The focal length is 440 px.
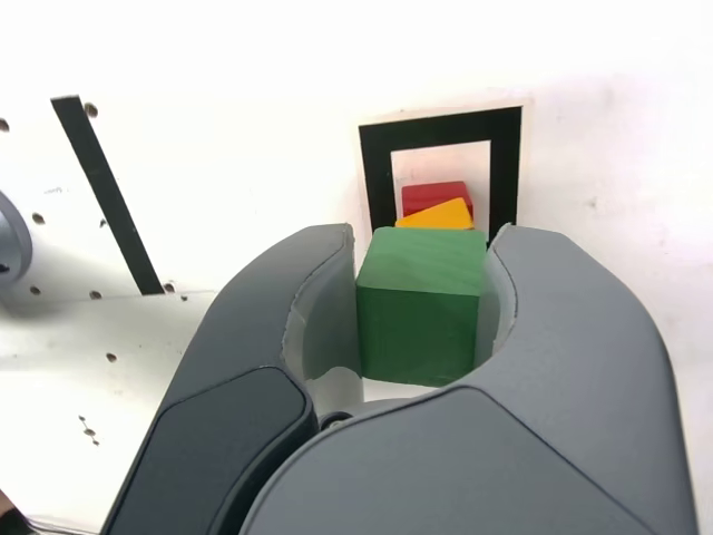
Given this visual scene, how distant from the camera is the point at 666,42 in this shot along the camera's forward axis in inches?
9.16

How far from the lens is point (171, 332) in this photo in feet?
1.189

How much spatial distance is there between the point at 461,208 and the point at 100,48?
9.09 inches

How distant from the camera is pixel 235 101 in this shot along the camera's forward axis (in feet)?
0.869

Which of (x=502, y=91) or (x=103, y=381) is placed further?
(x=103, y=381)

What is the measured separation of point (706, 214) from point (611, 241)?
58 mm

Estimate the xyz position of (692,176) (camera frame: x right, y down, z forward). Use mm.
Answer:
(210, -57, 267)

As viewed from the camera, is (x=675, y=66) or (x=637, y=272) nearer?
(x=675, y=66)

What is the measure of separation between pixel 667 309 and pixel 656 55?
18.0cm

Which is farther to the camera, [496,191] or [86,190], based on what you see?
[86,190]

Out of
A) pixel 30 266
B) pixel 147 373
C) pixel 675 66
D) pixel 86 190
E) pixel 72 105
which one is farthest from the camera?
pixel 147 373

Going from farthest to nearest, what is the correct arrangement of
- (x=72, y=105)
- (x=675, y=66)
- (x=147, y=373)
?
1. (x=147, y=373)
2. (x=72, y=105)
3. (x=675, y=66)

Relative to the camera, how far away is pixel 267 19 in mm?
241

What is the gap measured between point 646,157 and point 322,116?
20.0 cm

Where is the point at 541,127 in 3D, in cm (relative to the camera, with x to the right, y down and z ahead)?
(11.3, -8.4, 25.9)

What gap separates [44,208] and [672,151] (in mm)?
421

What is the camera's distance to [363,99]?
0.848 ft

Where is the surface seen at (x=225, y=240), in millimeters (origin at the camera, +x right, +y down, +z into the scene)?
(-92, -20, 314)

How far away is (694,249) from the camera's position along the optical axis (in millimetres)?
291

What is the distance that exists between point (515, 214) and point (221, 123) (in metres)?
0.199

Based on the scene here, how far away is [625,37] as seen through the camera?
23.3 cm

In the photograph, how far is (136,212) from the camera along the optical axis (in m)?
0.308

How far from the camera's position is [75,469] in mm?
475
